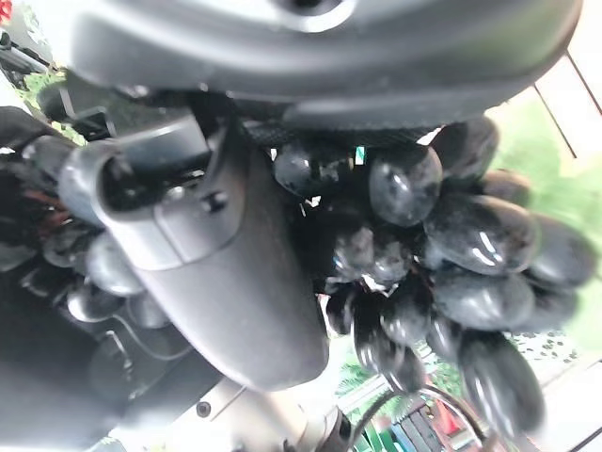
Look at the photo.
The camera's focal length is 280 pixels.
Prompt: Range to the surface at (254, 162)? Tell me briefly.
Response: Close to 64 mm.

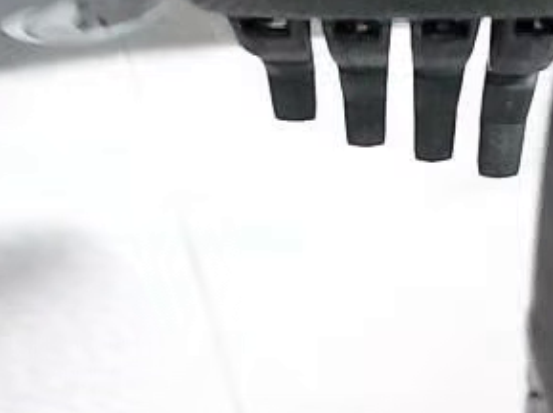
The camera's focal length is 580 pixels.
Prompt: Range to the surface at (188, 297)? Tell me briefly.
Response: Close to 590 mm.

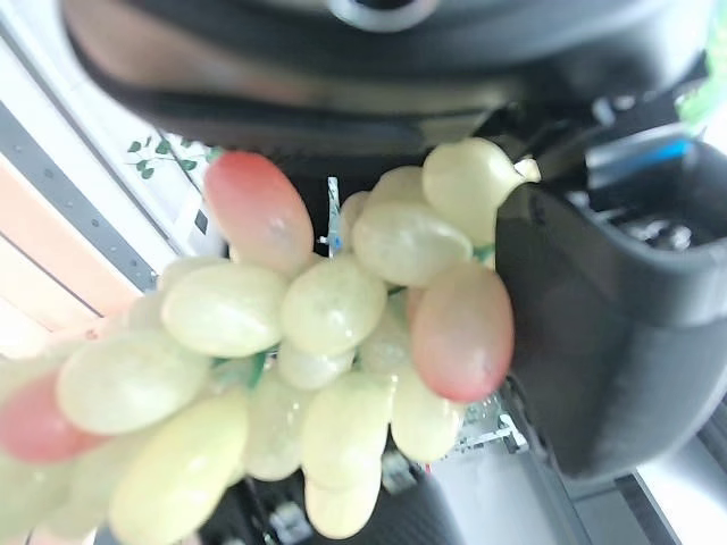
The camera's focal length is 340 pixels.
Prompt: Range to the surface at (420, 147)? Tell me briefly.
Response: Close to 62 mm.

